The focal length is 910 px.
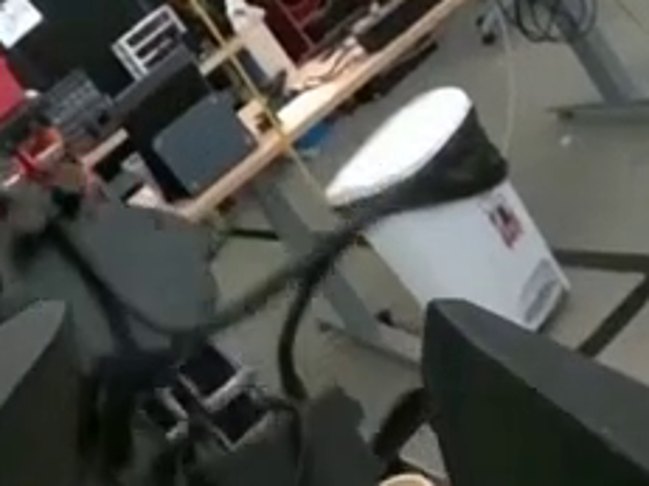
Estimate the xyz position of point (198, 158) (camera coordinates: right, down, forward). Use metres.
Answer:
(-0.333, -0.219, 2.333)

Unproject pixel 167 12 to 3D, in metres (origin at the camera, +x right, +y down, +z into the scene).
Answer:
(-0.834, -1.215, 4.664)

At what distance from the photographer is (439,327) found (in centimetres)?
10.7

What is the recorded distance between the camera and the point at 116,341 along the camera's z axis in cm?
27.5

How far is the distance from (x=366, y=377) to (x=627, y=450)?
269.6 centimetres

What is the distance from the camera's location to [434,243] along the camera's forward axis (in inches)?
89.64

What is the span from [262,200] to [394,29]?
0.620 metres

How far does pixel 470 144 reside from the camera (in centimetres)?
226.1

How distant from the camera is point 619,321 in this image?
91.20 inches

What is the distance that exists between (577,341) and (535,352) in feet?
7.598

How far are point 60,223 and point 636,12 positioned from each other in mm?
3863

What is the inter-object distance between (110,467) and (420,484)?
11.15 inches

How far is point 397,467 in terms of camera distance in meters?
0.763

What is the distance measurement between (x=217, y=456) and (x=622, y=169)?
2743 mm

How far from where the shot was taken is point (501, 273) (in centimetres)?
235.8

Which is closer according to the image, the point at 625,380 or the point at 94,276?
the point at 625,380

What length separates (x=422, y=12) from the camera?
2494 mm

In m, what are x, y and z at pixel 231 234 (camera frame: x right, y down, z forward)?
(-0.477, -0.044, 4.534)

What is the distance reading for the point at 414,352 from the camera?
8.718 ft
